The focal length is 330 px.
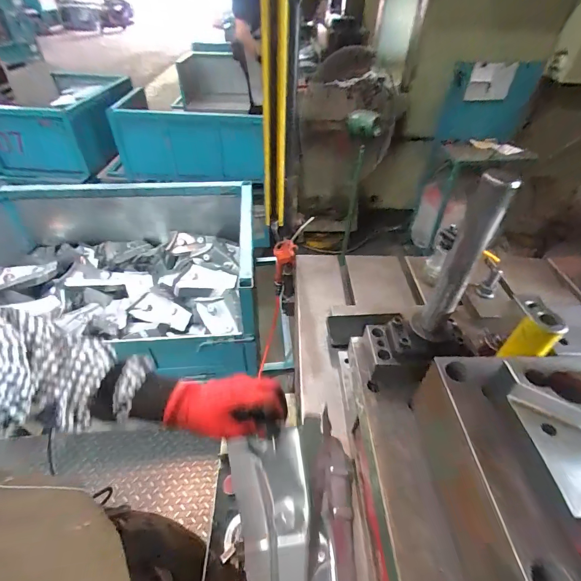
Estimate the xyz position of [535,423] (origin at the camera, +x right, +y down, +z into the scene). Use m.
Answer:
(0.224, 0.121, 0.300)

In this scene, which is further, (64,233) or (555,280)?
(64,233)

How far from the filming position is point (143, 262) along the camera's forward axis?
1.305 m

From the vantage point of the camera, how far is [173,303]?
1.134 meters

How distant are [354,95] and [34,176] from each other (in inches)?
81.43

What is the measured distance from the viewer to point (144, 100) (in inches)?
80.67

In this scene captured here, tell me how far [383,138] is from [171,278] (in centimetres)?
158.2

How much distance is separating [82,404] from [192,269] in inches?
33.67

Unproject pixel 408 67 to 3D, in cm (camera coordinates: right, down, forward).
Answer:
(75.3, -142.3, 210.0)

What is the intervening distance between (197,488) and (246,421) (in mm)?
467

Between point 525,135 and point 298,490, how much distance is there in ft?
8.588

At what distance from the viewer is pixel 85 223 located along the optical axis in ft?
4.443

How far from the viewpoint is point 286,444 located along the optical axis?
407 millimetres

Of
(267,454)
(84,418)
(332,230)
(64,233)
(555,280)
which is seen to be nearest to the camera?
(84,418)

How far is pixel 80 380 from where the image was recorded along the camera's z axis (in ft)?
1.176

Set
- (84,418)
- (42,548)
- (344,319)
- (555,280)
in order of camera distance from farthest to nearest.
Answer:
(555,280)
(344,319)
(84,418)
(42,548)

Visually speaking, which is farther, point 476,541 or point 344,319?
point 344,319

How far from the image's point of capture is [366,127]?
183.0cm

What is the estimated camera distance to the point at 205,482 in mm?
723

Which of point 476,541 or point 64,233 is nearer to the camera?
point 476,541

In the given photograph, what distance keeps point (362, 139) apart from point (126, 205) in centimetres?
134.6

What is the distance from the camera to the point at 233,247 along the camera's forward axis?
1421 millimetres

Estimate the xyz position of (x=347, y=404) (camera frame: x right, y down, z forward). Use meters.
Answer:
(0.096, 0.192, 0.551)
